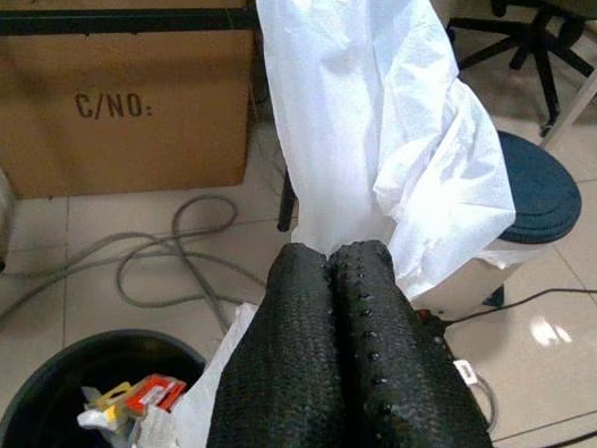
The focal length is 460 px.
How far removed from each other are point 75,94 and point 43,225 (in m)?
0.298

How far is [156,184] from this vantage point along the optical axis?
0.996 m

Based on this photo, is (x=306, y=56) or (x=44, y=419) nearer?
(x=306, y=56)

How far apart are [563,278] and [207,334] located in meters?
0.791

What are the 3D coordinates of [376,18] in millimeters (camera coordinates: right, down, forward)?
(19, -51, 114)

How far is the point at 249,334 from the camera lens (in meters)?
0.067

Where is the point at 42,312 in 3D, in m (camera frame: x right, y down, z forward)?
(-0.467, 0.161, 0.821)

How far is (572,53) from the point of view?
141.0cm

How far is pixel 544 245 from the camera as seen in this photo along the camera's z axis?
70.7 centimetres

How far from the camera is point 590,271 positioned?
1056 millimetres

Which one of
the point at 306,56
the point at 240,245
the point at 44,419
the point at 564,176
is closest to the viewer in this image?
the point at 306,56

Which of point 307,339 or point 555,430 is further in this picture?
point 555,430

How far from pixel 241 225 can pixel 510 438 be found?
64.9 centimetres

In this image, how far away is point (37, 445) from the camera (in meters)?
0.526

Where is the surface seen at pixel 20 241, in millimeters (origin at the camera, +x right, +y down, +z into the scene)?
(-553, 34, 897)

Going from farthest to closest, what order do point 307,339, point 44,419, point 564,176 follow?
point 564,176, point 44,419, point 307,339

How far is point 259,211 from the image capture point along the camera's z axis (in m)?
1.023

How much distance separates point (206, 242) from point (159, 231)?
4.03 inches

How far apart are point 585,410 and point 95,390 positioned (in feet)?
2.783

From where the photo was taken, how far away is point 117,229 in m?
0.942

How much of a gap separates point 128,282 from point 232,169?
12.93 inches

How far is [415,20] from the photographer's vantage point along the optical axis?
11.7 cm

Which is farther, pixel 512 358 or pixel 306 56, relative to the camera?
pixel 512 358
